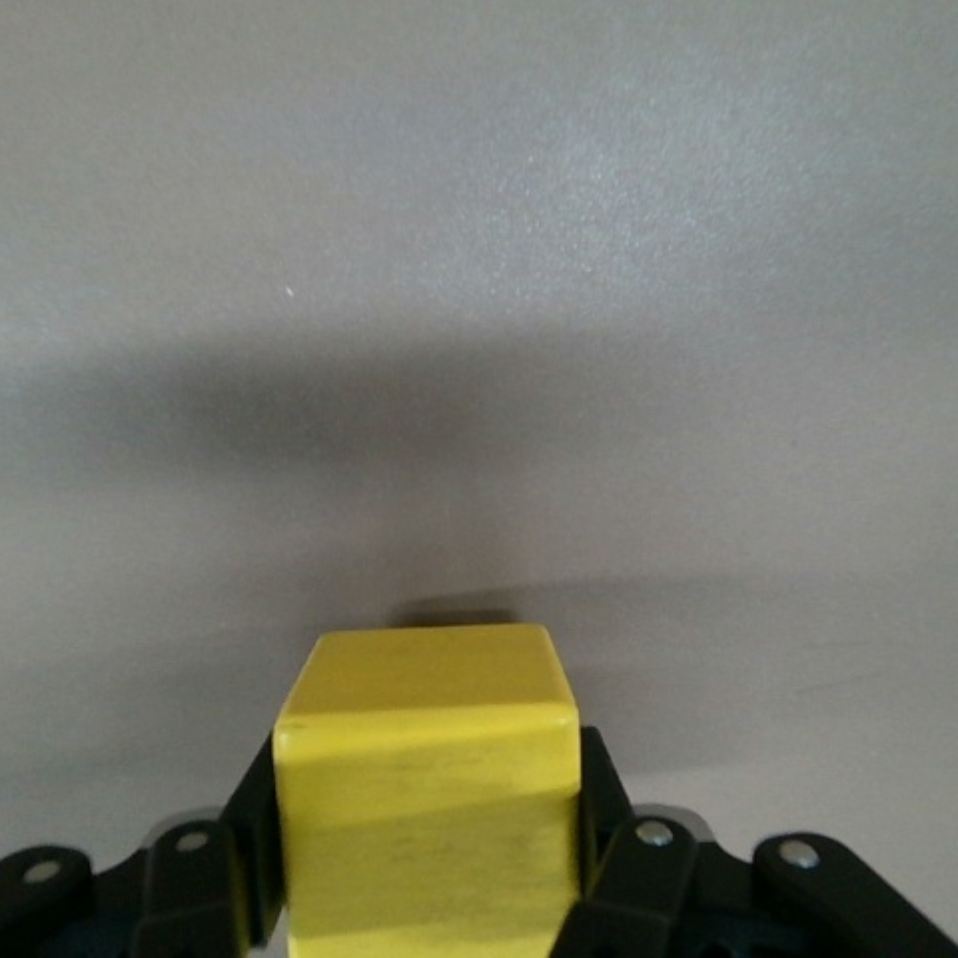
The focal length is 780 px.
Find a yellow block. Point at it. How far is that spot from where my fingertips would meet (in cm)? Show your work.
Where the fingertips would meet: pixel (437, 763), depth ≈ 16.4 cm
Yellow block: pixel (428, 743), depth ≈ 12.2 cm
Ahead = object depth - fingertip depth = 12.2 - 16.4 = -4.2 cm
Right of the fingertips ≈ 0.1 cm
Down from the fingertips ≈ -1.8 cm
Straight-line distance = √(ahead² + right² + down²) = √((-4.2)² + 0.1² + (-1.8)²) = 4.6 cm
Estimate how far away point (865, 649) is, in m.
0.185
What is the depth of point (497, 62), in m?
0.157
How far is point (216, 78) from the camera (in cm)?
15.7
